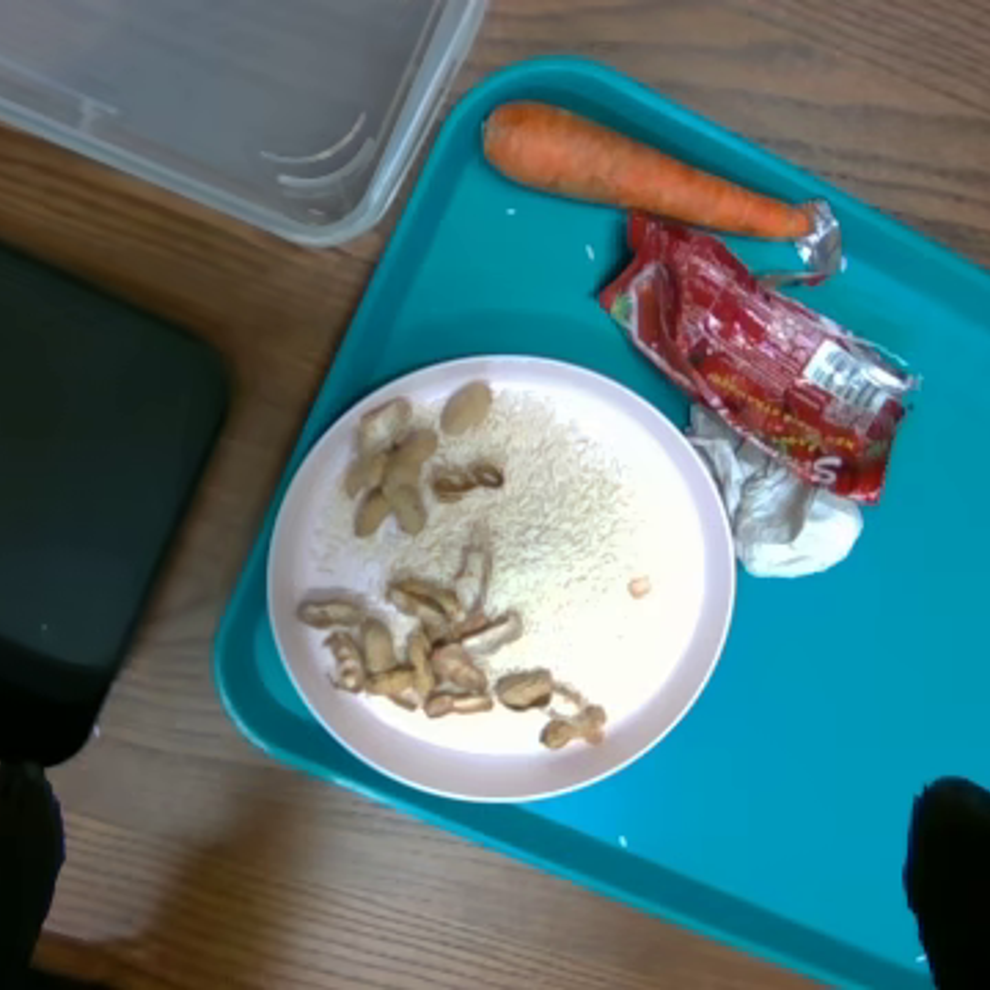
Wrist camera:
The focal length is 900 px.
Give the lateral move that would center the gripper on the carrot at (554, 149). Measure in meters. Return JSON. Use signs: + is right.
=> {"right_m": 0.024}
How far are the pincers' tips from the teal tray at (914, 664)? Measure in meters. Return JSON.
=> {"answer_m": 0.356}
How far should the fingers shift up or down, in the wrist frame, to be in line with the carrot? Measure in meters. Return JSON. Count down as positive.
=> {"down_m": -0.043}
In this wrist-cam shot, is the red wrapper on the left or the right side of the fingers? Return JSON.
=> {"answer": "right"}
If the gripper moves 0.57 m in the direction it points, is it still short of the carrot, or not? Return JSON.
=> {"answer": false}
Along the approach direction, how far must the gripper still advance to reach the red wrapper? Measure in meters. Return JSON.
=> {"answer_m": 0.264}
